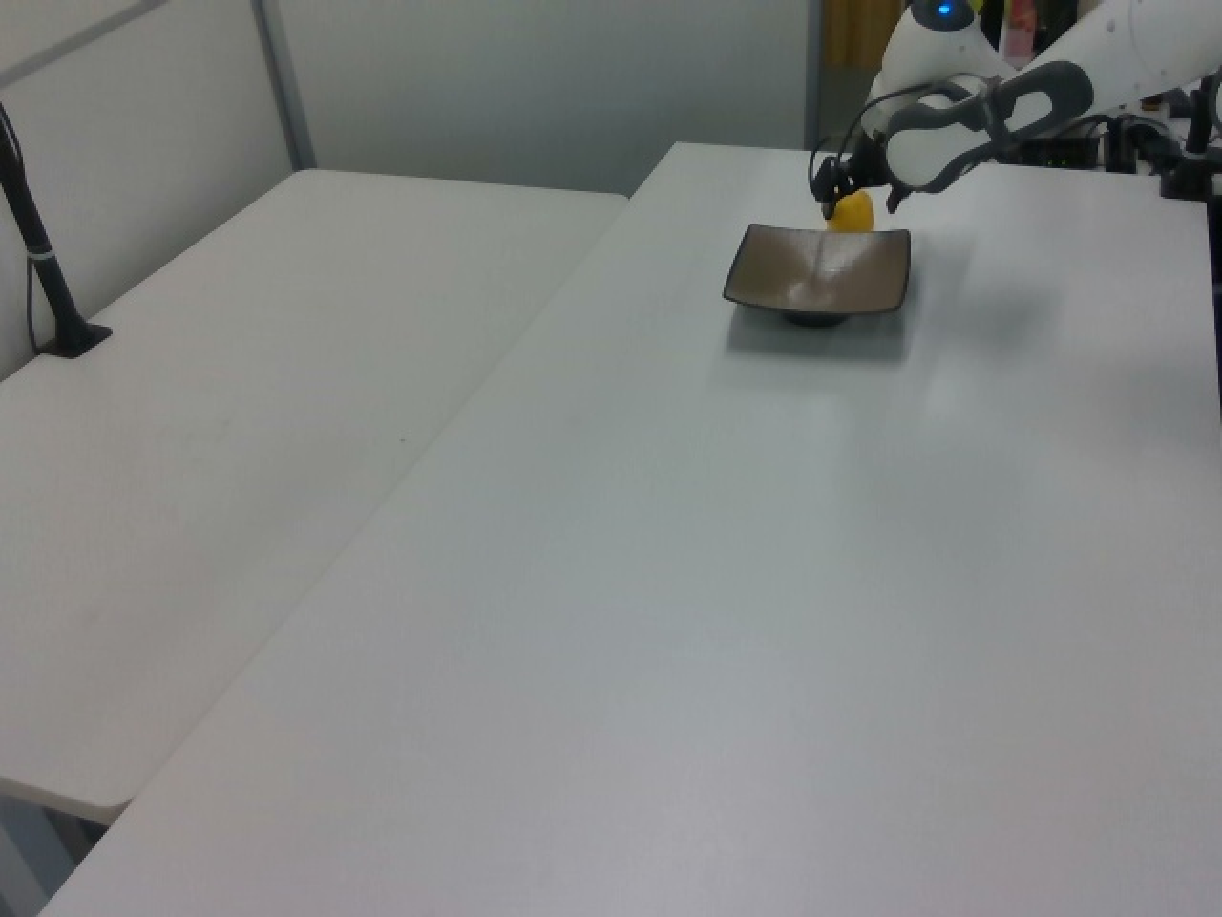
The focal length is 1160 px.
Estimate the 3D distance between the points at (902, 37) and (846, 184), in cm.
25.5
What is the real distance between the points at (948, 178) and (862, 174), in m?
0.244
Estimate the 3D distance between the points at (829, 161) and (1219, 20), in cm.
55.2
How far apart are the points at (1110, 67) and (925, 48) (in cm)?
24.0
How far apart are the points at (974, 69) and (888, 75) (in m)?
0.101
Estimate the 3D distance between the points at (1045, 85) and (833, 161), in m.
0.392
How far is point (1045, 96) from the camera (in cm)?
113.8
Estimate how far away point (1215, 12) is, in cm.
100.6
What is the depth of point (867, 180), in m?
1.507
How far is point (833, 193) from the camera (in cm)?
154.1
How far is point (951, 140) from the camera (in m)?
1.235
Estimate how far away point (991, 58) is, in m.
1.290
